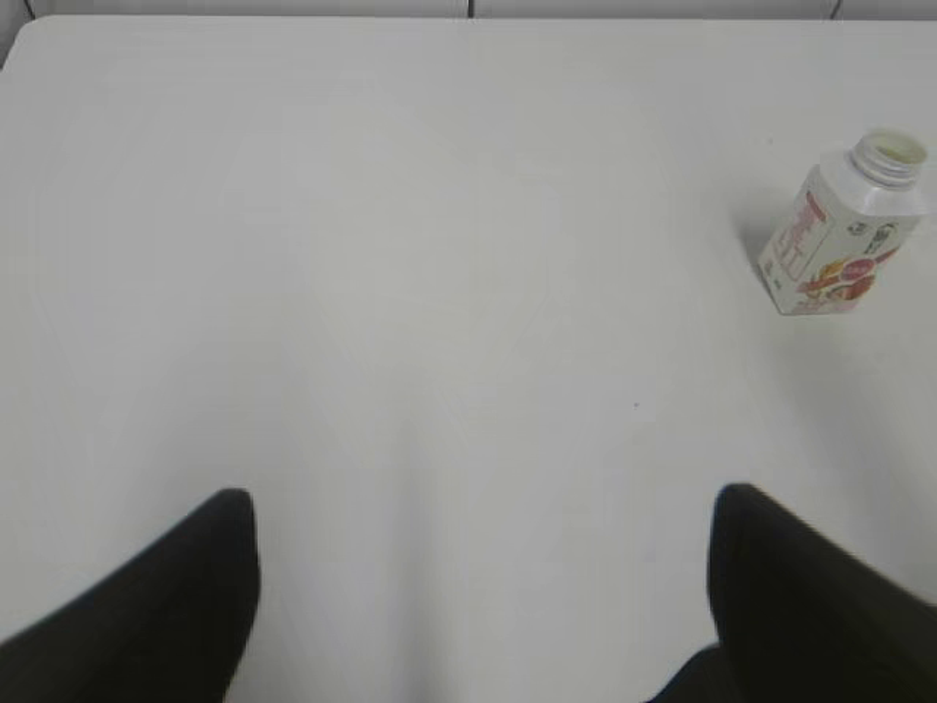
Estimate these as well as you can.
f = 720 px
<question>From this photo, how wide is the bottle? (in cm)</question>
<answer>about 6.3 cm</answer>
